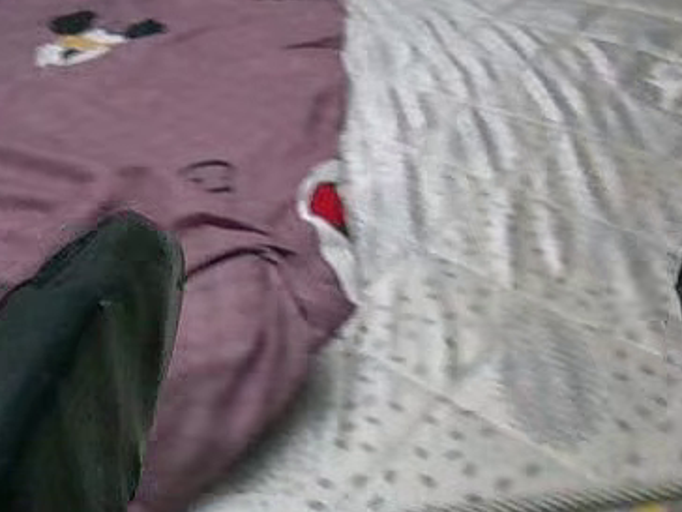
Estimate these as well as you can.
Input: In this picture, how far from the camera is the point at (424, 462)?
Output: 0.401 meters
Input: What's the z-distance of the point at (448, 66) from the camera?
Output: 0.759 meters
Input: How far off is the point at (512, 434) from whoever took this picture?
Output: 0.411 meters
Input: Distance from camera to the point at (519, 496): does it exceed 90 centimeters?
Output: no
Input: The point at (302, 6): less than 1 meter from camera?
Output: yes
